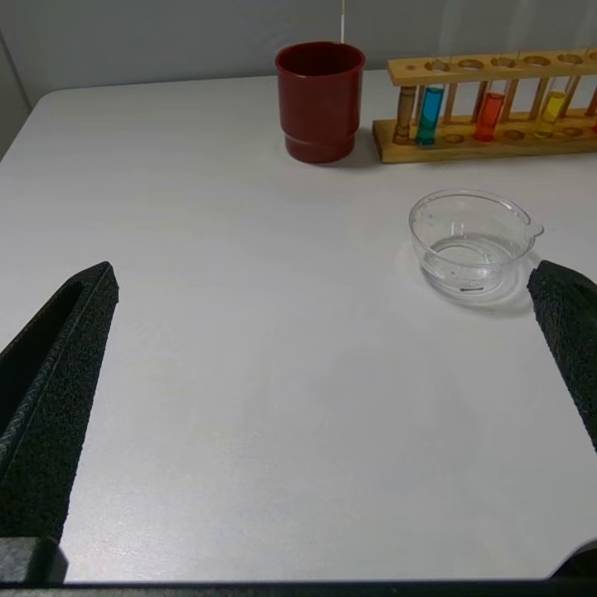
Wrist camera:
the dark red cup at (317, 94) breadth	7.5 centimeters
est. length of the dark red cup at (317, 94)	11.4 centimeters
